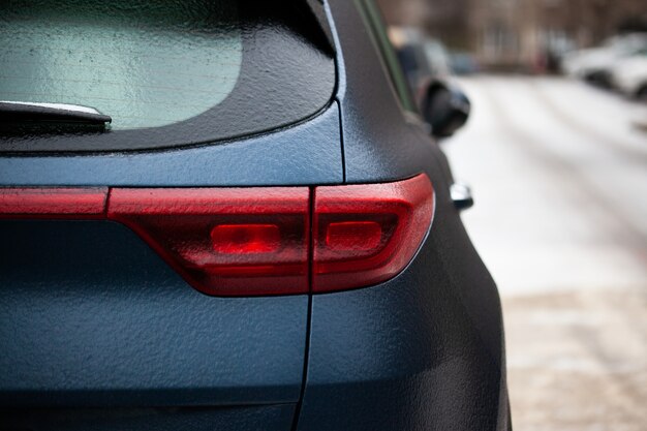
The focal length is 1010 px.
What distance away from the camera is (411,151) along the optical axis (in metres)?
1.91

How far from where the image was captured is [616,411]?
3.91m

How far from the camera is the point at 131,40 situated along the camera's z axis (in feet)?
5.76

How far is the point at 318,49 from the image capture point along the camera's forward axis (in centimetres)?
180

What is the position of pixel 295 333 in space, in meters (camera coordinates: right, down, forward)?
(-0.04, 0.19, 1.59)

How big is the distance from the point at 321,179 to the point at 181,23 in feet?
1.30

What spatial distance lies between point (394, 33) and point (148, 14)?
40.8ft

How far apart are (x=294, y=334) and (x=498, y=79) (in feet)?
170

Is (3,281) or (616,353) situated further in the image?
(616,353)

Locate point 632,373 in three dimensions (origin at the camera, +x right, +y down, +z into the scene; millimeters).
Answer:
(1344, 689, 4395)

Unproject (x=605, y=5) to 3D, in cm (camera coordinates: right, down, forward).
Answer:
(1810, -1348, 6481)

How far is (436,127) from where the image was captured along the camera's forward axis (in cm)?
330

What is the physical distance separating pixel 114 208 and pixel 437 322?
57cm

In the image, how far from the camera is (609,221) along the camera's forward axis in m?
9.09

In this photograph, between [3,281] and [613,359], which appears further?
[613,359]

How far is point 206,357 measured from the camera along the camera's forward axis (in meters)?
1.57

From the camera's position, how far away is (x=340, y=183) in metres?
1.65

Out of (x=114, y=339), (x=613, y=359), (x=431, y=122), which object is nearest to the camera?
(x=114, y=339)

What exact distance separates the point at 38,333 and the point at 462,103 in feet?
6.78

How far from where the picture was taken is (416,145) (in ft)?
6.62

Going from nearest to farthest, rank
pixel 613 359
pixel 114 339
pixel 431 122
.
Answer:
pixel 114 339, pixel 431 122, pixel 613 359

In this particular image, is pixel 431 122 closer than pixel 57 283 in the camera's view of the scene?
No

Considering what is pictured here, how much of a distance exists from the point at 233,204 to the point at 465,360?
50cm
